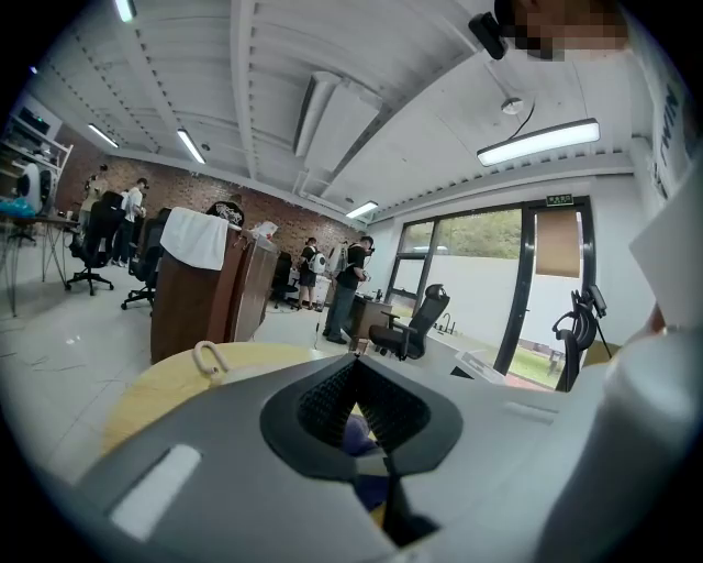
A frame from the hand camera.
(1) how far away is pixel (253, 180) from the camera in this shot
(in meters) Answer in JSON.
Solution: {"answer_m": 3.44}
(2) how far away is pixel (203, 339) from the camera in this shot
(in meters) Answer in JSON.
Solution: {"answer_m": 0.62}
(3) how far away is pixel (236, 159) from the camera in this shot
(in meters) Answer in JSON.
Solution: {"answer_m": 2.81}
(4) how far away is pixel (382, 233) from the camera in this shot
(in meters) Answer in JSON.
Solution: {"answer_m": 4.15}
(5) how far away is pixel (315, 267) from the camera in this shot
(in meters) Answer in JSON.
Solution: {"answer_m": 3.26}
